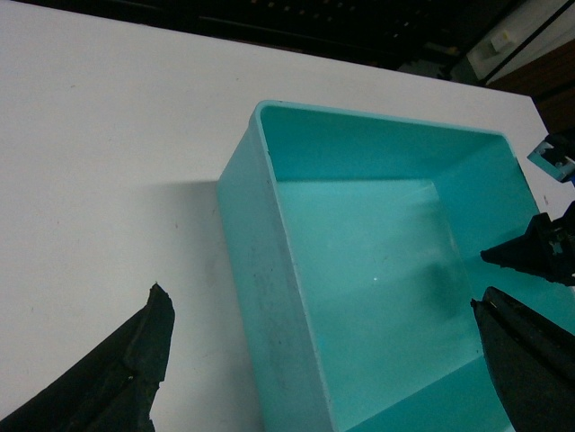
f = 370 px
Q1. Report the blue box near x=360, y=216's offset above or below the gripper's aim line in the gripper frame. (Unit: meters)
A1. down by 0.11 m

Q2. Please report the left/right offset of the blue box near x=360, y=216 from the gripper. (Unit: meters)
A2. right by 0.06 m

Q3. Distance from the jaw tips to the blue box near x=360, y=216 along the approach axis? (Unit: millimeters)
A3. 253 mm

